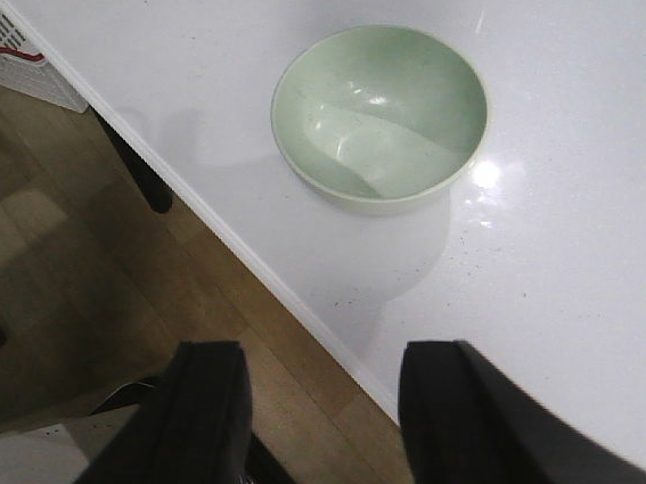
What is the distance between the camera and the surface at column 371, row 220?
379 mm
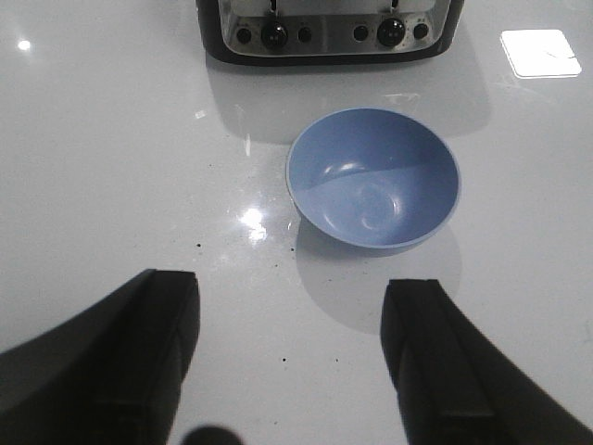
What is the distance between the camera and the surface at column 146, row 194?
404 mm
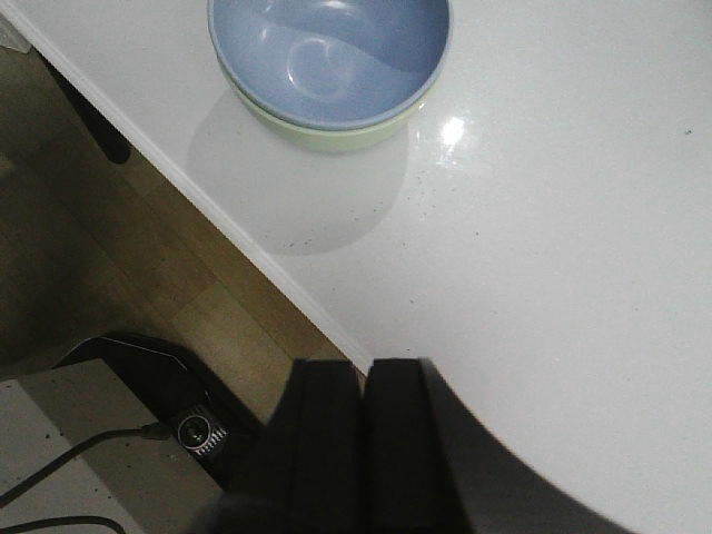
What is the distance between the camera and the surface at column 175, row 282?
1131 mm
